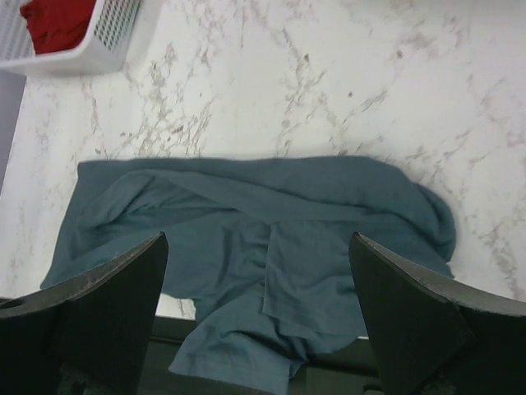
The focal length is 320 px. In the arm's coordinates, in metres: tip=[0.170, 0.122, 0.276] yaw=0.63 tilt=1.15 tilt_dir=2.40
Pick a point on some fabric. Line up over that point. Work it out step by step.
Fabric: pixel (258, 230)
Spot straight below the gripper: (348, 264)
Error right in the picture ≈ -0.115 m
Error up in the picture ≈ 0.046 m
Picture right, in the arm's axes = (cos(yaw), sin(yaw)) = (cos(0.63), sin(0.63)) = (0.808, 0.589)
Picture up, in the arm's axes = (-sin(yaw), cos(yaw)) = (-0.589, 0.808)
Move = error right · picture right + error up · picture up = -0.115 · (0.808, 0.589) + 0.046 · (-0.589, 0.808) = (-0.120, -0.031) m
Target = tip + move = (0.170, 0.122) + (-0.120, -0.031) = (0.050, 0.091) m
Length of the move = √((-0.120)² + (-0.031)²) = 0.124 m
Already lined up (within 0.02 m)? 0.124 ≥ 0.02, so no
